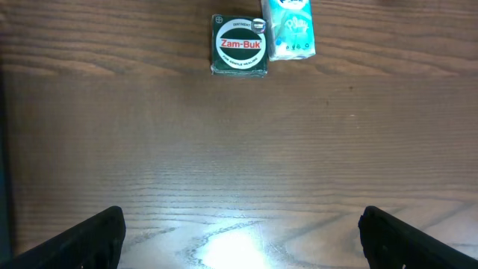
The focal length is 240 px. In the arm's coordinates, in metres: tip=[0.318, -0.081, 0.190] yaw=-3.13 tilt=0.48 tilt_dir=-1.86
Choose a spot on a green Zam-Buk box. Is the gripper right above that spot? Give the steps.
Green Zam-Buk box: pixel (240, 48)
Where the gripper would land: (214, 162)
Offset right in the picture ≈ 0.026 m
Offset up in the picture ≈ 0.130 m
Picture right, in the arm's axes = (cos(yaw), sin(yaw)) = (cos(-3.13), sin(-3.13)) = (-1.000, -0.012)
Picture up, in the arm's axes = (-sin(yaw), cos(yaw)) = (0.012, -1.000)
Move = offset right × picture right + offset up × picture up = 0.026 × (-1.000, -0.012) + 0.130 × (0.012, -1.000) = (-0.024, -0.130) m
New position = tip + move = (0.318, -0.081) + (-0.024, -0.130) = (0.294, -0.211) m
Length of the move = √((-0.024)² + (-0.130)²) = 0.132 m
Lined up (within 0.02 m)? 0.132 ≥ 0.02, so no
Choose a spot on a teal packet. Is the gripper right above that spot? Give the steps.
Teal packet: pixel (287, 13)
Where the gripper would land: (214, 162)
Offset right in the picture ≈ 0.076 m
Offset up in the picture ≈ 0.168 m
Picture right, in the arm's axes = (cos(yaw), sin(yaw)) = (cos(-3.13), sin(-3.13)) = (-1.000, -0.012)
Picture up, in the arm's axes = (-sin(yaw), cos(yaw)) = (0.012, -1.000)
Move = offset right × picture right + offset up × picture up = 0.076 × (-1.000, -0.012) + 0.168 × (0.012, -1.000) = (-0.074, -0.169) m
New position = tip + move = (0.318, -0.081) + (-0.074, -0.169) = (0.244, -0.250) m
Length of the move = √((-0.074)² + (-0.169)²) = 0.184 m
Lined up (within 0.02 m)? 0.184 ≥ 0.02, so no
